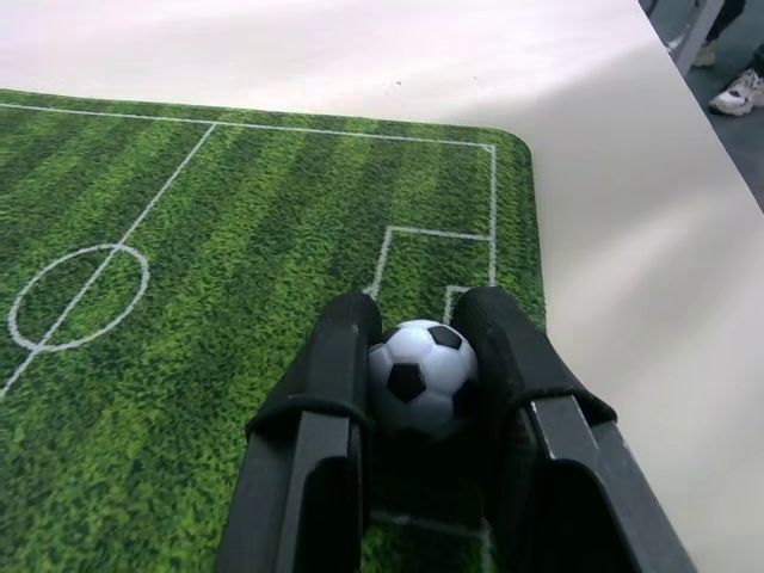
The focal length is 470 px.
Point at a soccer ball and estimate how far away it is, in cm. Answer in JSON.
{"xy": [420, 376], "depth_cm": 7.5}
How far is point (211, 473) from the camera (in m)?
0.089
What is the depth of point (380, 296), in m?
0.123
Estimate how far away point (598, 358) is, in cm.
11.0
